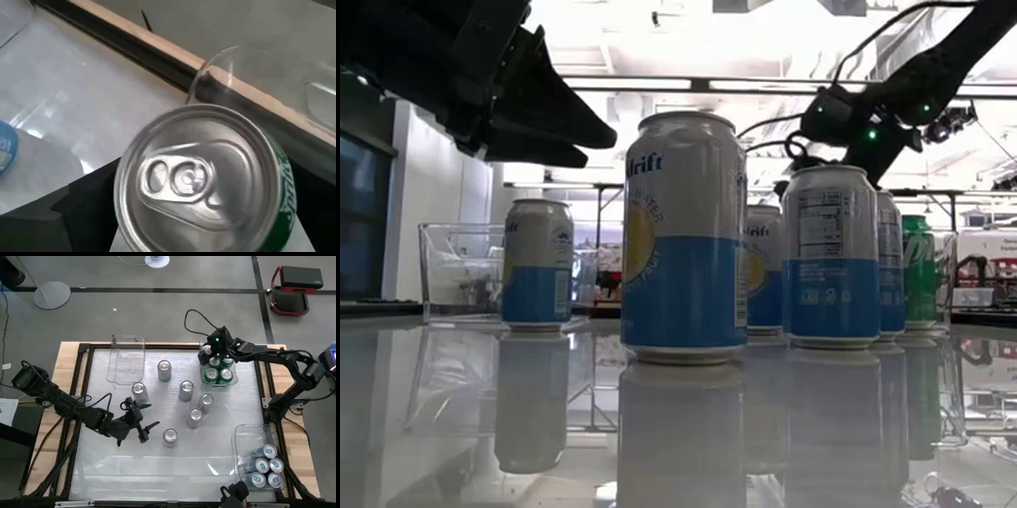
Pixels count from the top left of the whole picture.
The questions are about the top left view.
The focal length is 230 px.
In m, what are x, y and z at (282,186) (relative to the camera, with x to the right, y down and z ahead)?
(0.036, 0.019, 0.068)

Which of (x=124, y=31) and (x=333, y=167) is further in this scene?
(x=124, y=31)

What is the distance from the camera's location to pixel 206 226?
0.070 m

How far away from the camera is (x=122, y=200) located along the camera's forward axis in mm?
80

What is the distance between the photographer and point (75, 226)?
6.6 centimetres

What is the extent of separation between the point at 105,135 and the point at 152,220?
6.59 inches

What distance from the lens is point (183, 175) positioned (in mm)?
77

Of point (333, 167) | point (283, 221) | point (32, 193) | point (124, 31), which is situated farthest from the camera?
point (124, 31)

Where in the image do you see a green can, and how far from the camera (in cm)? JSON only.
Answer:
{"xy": [197, 185], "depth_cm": 7.4}

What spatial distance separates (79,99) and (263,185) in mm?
226

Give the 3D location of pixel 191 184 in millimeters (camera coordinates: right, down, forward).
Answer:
(8, 19, 75)

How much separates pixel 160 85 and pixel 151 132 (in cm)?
16.1

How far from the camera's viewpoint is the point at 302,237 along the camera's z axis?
6.64 inches

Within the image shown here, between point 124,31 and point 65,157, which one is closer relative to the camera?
point 65,157

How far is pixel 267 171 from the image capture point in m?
0.071

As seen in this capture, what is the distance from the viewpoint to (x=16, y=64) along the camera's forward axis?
284 millimetres

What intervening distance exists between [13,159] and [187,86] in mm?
185

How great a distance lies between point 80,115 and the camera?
244 millimetres
